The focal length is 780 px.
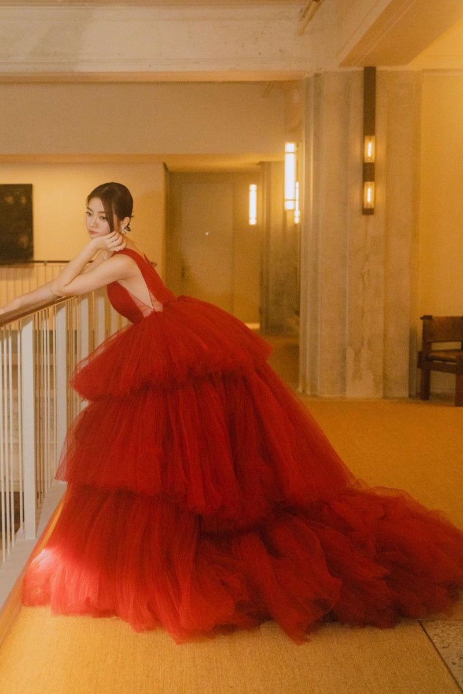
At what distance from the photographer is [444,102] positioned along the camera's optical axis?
6578 millimetres

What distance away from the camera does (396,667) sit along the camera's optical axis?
2.18 m

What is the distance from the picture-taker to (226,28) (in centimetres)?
634

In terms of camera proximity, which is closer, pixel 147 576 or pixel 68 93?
pixel 147 576

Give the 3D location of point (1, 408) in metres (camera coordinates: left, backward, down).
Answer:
(0.72, -2.46, 0.19)

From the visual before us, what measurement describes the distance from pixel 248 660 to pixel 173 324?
3.84ft

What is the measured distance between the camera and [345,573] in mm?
2480

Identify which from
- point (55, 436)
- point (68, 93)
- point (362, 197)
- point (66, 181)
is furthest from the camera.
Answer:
point (66, 181)

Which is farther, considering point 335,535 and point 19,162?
point 19,162

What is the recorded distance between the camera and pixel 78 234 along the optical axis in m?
11.7

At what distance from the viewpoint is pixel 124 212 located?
2756 millimetres

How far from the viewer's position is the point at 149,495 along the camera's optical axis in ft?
8.32

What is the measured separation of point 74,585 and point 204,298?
454 inches

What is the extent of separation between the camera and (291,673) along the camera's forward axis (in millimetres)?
2145

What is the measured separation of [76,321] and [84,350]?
1275 millimetres

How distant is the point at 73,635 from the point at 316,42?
5355 millimetres

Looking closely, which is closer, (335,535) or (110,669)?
(110,669)

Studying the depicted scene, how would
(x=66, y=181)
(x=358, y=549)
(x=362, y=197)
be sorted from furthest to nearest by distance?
(x=66, y=181) > (x=362, y=197) > (x=358, y=549)

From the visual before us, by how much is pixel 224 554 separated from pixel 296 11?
202 inches

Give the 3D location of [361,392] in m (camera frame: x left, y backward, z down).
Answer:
(-1.09, -6.61, 0.38)

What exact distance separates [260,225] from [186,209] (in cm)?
146

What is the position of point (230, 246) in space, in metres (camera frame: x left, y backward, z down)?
(0.02, -13.73, -1.76)

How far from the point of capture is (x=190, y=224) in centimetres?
1367
